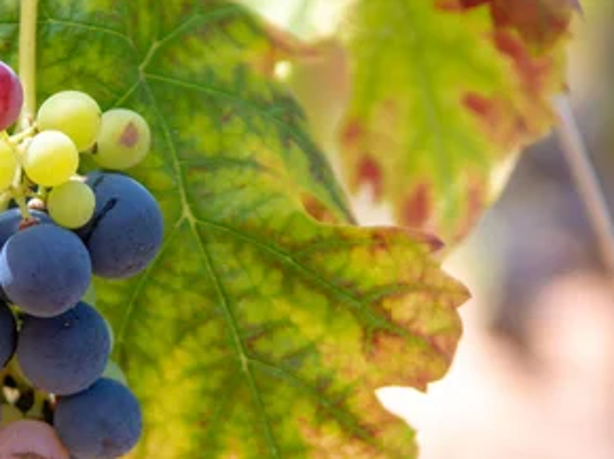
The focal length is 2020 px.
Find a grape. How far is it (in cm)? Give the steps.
Pixel: (121, 227)
Edges: (119, 174), (125, 278)
Apparent span = sqrt((125 - 119)**2 + (278 - 174)**2) = 104 px
Physical span ~ 1.6 cm
Distance = focal length * physical span / apparent span = 2020 * 1.6 / 104 = 31.1 cm
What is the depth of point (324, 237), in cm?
33.5
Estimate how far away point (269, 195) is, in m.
0.339
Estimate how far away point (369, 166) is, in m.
0.423
